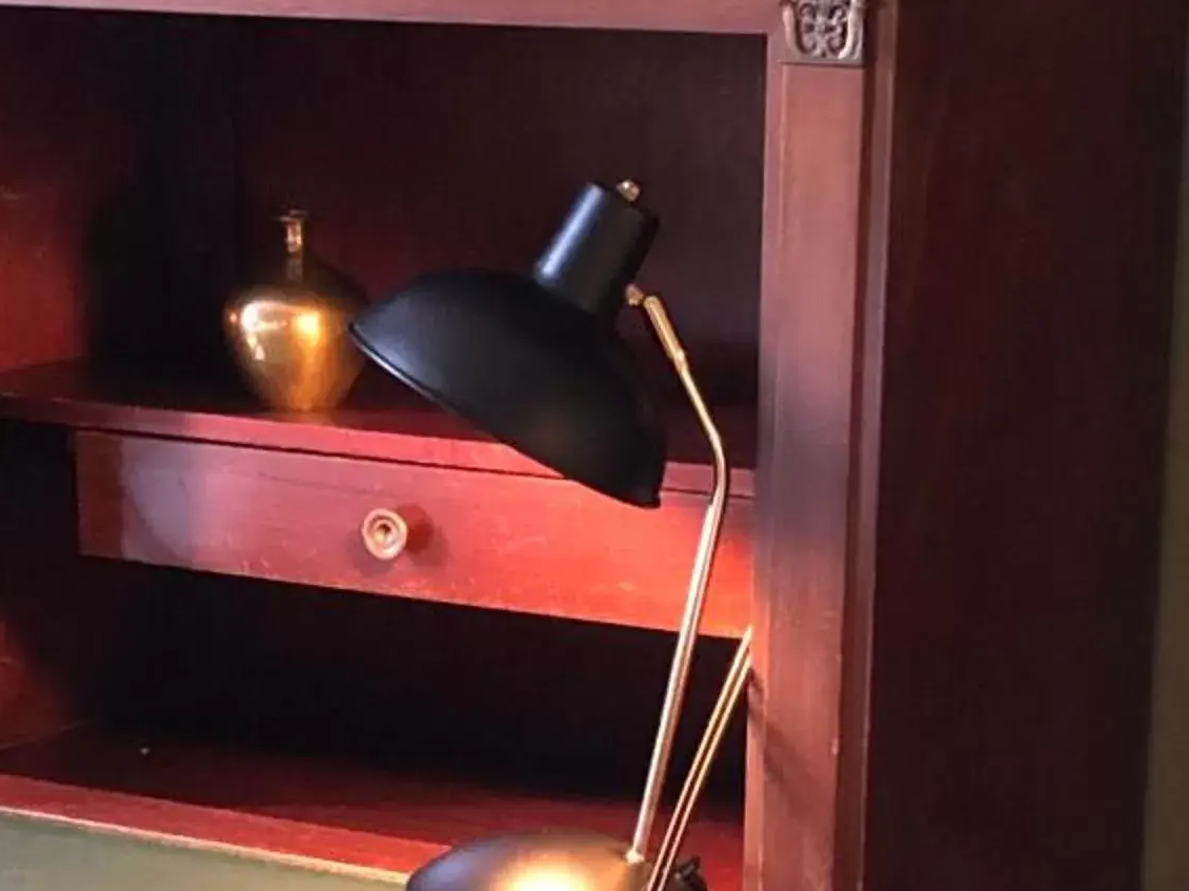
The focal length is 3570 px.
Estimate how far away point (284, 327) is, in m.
2.105
